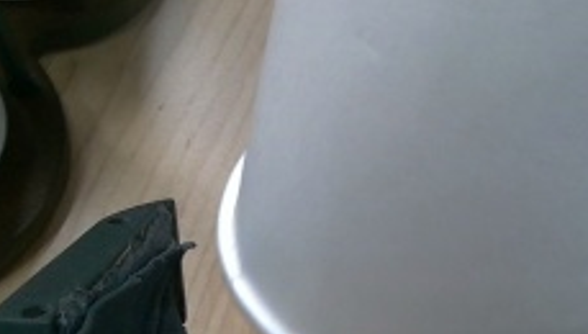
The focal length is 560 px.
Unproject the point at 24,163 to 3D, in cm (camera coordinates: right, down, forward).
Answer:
(-8.0, -0.1, 17.9)

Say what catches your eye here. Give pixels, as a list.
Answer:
- dark wire holder [6,206]

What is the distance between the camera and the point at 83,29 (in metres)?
0.213

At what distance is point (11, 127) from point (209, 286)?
7.8 cm

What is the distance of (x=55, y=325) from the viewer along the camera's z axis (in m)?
0.064

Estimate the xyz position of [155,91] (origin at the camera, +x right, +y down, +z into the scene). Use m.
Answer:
(-0.049, -0.027, 0.213)

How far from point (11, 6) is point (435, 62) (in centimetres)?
18.4

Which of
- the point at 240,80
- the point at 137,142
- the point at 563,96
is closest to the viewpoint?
the point at 563,96

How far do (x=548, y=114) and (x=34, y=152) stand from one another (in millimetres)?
161

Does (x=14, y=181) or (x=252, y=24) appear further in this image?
(x=252, y=24)

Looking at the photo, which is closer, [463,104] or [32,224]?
[463,104]

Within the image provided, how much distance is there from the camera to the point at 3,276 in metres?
0.171

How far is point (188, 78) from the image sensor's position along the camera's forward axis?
0.716 ft

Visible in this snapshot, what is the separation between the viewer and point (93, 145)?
0.198 metres

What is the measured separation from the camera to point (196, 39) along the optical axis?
0.228 metres

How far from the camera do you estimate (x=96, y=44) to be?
0.219 meters

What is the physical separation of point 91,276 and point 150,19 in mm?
174

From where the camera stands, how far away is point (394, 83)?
65 mm
